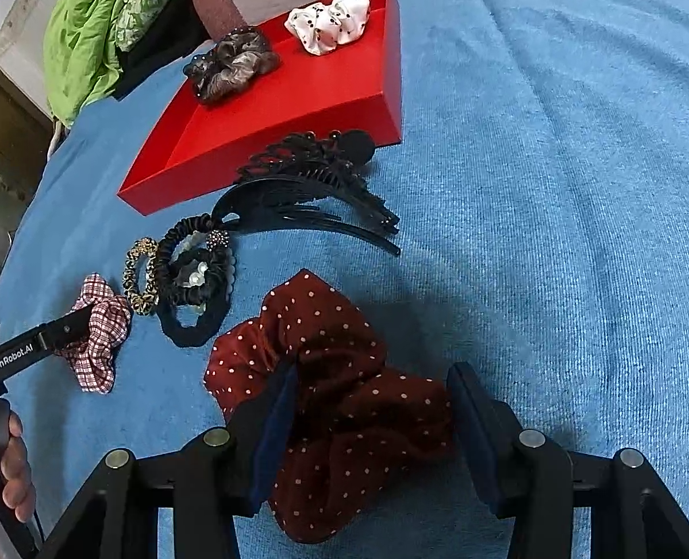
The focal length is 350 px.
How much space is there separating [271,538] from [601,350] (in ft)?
0.487

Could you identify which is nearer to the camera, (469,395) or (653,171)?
(469,395)

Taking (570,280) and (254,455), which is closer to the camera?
(254,455)

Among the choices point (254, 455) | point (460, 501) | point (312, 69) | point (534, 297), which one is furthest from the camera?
point (312, 69)

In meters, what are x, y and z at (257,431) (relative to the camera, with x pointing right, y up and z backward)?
(-0.022, -0.037, -0.079)

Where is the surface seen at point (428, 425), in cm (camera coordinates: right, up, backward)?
(2.6, -4.7, -10.3)

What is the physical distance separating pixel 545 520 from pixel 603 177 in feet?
0.491

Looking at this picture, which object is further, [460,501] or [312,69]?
[312,69]

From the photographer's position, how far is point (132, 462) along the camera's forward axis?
0.064 m

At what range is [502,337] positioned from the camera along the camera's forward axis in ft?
0.393

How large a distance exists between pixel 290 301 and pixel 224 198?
86 mm

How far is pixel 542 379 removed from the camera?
0.106 metres

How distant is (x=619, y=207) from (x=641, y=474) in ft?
0.384

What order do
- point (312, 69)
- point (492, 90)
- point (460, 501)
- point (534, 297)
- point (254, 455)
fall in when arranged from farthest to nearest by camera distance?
point (312, 69)
point (492, 90)
point (534, 297)
point (460, 501)
point (254, 455)

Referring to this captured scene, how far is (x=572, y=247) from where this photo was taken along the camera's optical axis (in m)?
0.123

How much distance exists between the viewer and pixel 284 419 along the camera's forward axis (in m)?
0.095

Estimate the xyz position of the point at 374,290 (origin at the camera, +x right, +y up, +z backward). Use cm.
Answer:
(1.3, -0.5, -15.2)

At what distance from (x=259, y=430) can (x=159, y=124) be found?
0.326m

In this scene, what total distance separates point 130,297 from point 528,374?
0.804ft

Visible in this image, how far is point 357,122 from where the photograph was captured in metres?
0.177

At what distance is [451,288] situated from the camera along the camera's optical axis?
136 mm

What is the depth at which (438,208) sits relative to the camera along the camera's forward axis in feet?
0.519

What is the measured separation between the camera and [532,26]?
193mm
